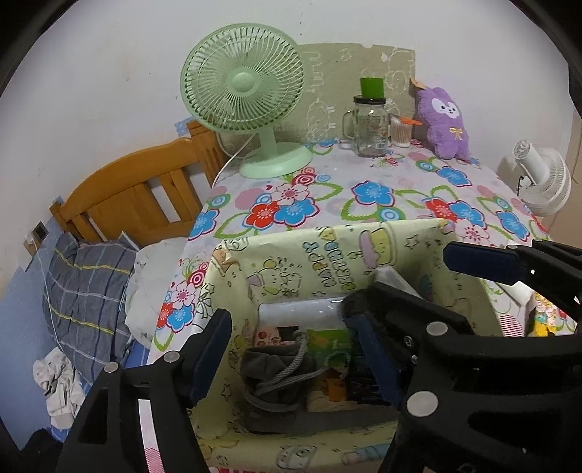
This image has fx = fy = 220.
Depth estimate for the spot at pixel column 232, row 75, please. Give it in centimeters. 25 cm or so.
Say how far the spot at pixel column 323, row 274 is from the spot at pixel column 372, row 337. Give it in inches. It comes to 5 in.
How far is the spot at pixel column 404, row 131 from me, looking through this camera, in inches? About 18 in.
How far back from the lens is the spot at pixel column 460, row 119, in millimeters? 380 mm from the camera.
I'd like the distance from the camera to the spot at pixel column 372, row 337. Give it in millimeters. 77 mm from the camera.
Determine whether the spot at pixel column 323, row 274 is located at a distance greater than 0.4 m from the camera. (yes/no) no
